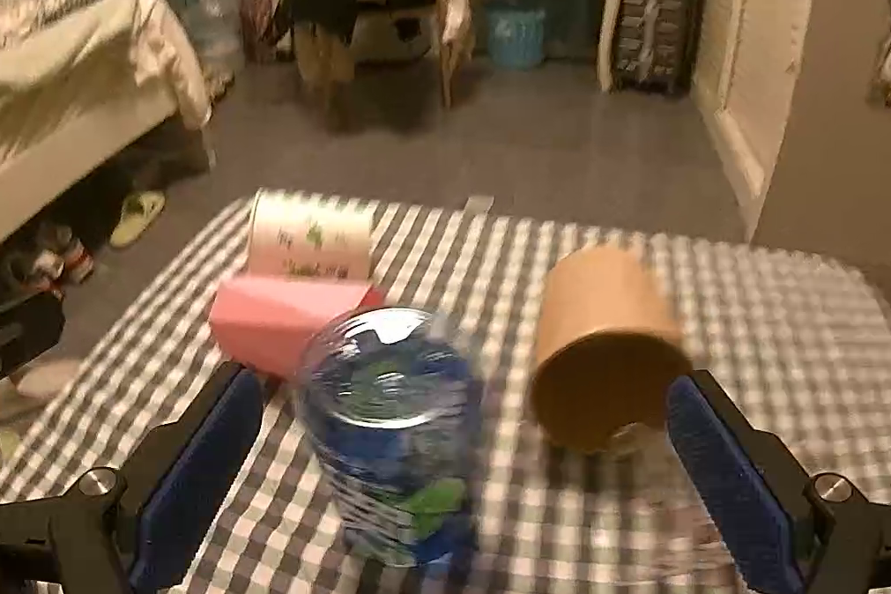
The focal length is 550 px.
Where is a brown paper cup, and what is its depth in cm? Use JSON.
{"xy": [611, 353], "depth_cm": 28.6}
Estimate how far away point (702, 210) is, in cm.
148.5
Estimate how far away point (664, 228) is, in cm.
141.0
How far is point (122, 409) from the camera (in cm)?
27.0
